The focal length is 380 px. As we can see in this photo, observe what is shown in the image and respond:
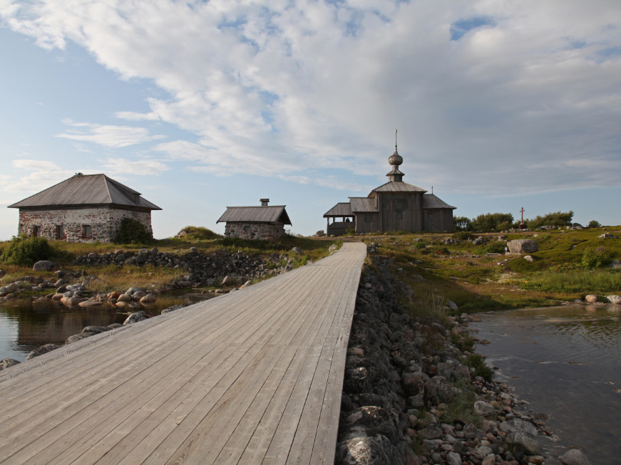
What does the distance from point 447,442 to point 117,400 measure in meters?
4.27

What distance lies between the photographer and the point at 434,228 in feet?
126

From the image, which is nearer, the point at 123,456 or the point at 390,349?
the point at 123,456

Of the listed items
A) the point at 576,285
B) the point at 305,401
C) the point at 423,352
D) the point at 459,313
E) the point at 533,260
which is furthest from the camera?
the point at 533,260

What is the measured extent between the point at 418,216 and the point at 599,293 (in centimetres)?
2070

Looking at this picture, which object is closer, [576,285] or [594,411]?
[594,411]

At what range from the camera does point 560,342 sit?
10.9 meters

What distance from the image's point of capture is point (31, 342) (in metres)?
9.92

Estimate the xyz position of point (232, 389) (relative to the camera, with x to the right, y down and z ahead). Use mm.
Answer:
(-782, 1564, 3744)

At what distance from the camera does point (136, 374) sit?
4052mm

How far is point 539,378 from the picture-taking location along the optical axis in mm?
8391

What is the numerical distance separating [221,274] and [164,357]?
60.6ft

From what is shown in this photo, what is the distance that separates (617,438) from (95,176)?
33127mm

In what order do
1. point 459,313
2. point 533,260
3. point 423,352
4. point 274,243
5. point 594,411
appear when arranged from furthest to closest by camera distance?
1. point 274,243
2. point 533,260
3. point 459,313
4. point 423,352
5. point 594,411

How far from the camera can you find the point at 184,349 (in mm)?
4928

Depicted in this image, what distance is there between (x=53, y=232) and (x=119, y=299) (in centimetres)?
1566

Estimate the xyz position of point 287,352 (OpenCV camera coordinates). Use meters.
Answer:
(-0.30, 1.55, 4.85)

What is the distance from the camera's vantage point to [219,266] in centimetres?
2334

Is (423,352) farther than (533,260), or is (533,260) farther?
(533,260)

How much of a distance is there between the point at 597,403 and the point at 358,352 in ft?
17.6

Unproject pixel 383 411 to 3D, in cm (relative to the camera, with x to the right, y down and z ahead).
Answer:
(72, 177, 375)

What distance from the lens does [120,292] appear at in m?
17.4

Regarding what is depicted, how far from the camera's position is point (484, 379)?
8051mm
